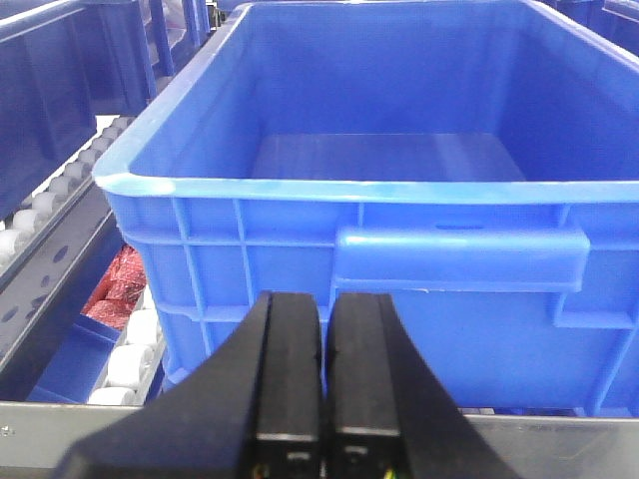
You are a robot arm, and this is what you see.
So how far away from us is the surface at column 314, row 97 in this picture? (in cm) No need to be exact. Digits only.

61

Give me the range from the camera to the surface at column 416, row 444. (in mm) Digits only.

71

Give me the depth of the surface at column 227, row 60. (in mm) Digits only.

444

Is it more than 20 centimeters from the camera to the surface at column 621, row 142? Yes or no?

Yes.

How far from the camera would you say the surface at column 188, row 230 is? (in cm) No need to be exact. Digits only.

23

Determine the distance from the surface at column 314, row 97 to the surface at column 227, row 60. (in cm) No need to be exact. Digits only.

19

